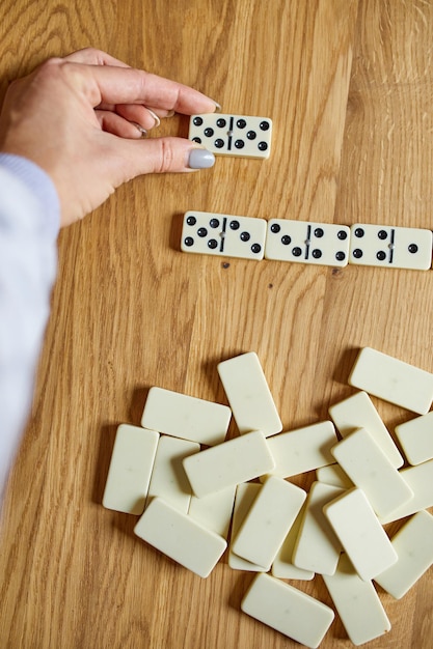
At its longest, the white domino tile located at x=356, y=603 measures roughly 47 millimetres.
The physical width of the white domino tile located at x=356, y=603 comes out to 24 millimetres.
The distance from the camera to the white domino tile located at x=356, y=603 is 543 millimetres.
